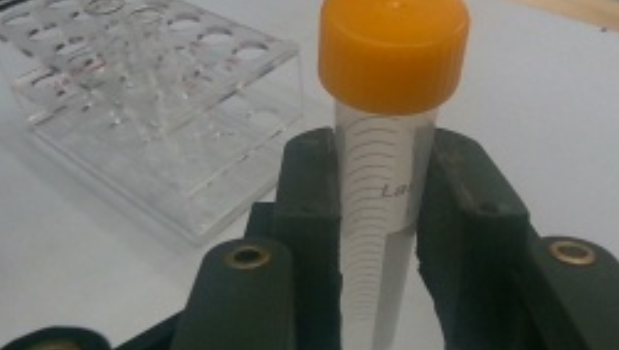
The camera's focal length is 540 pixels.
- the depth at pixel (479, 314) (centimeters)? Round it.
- Approximately 8 cm.
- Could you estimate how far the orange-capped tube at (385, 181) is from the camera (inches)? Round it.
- It's roughly 3 in from the lens.
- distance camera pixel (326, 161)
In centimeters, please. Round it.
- Looks like 9 cm.
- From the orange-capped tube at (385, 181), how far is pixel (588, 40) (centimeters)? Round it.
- It's about 37 cm.
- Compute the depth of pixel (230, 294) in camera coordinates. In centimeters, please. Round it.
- Maybe 6 cm.
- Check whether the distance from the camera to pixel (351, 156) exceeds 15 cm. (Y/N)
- N
